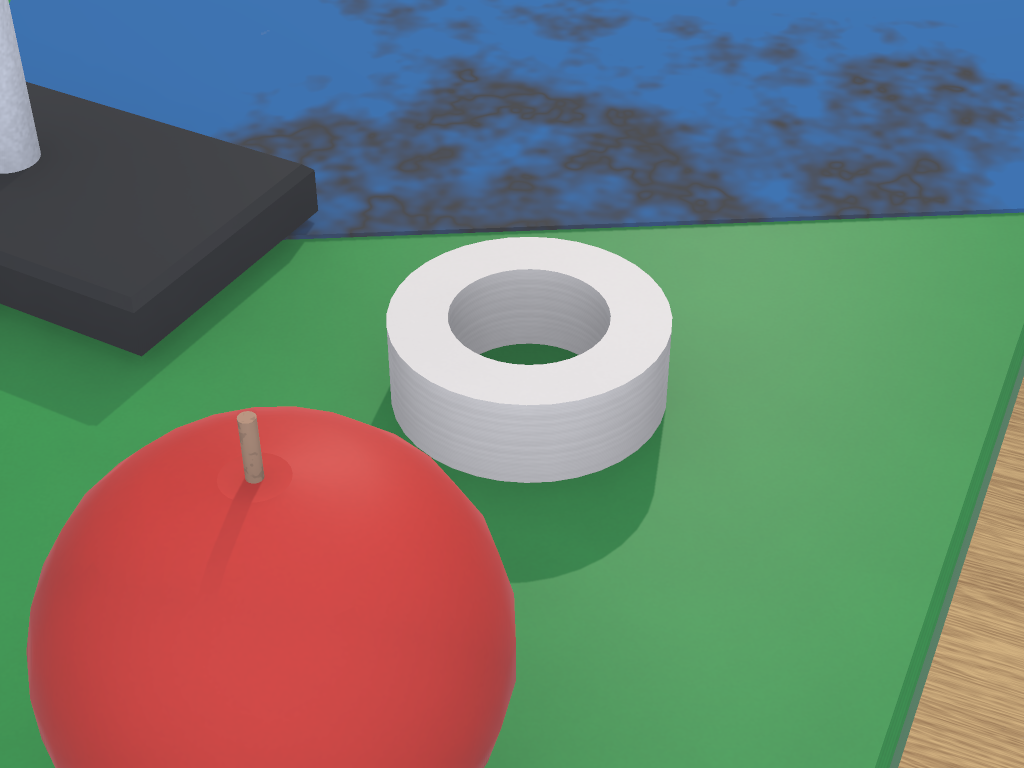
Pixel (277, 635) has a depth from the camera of 0.196 m.
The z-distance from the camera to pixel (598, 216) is 0.374 m.
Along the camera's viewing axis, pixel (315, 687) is 0.196 m out.
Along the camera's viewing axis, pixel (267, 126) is 0.408 m out.
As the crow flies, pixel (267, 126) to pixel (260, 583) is 0.231 m.
